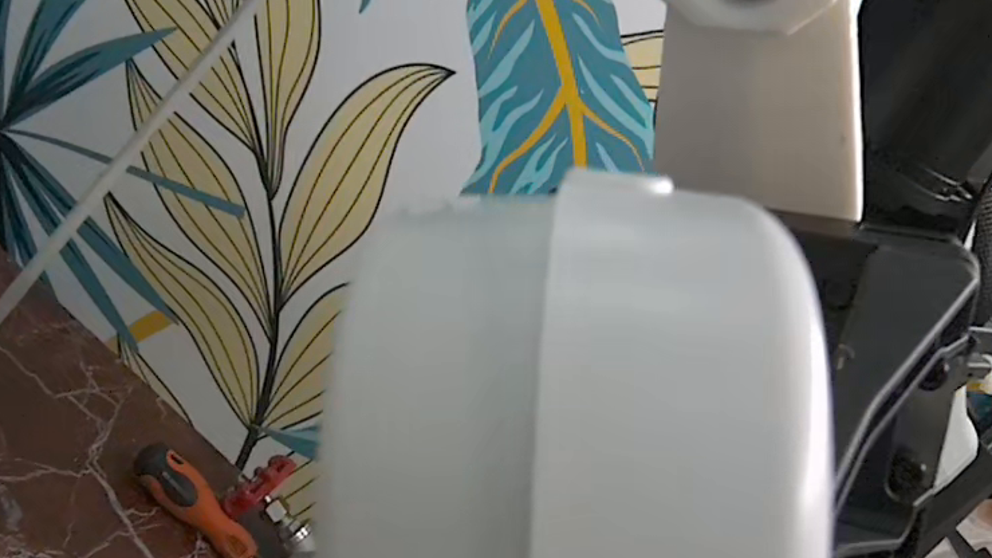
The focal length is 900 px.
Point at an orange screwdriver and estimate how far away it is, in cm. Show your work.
Position in the image: (196, 505)
Endpoints: (140, 453), (255, 555)
Size in pixels = sqrt((255 - 140)^2 + (555 - 453)^2) = 154 px
True size ≈ 10.4 cm
Distance from the camera = focal length * true size / size in pixels = 900 * 10.4 / 154 = 60.8 cm
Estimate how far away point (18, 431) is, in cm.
57.3
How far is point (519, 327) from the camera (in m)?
0.068
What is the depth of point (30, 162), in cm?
72.4
